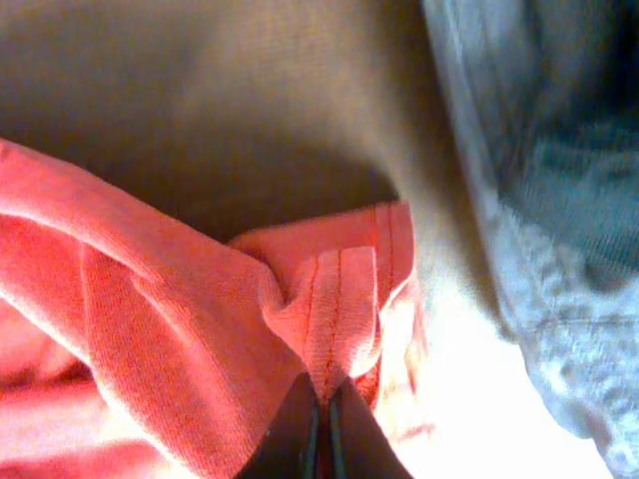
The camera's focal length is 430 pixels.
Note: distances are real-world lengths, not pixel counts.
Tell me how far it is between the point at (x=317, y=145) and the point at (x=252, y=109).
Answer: Around 0.033 meters.
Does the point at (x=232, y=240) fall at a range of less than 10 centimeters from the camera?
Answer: nope
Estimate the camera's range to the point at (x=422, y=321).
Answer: 0.216 meters from the camera.
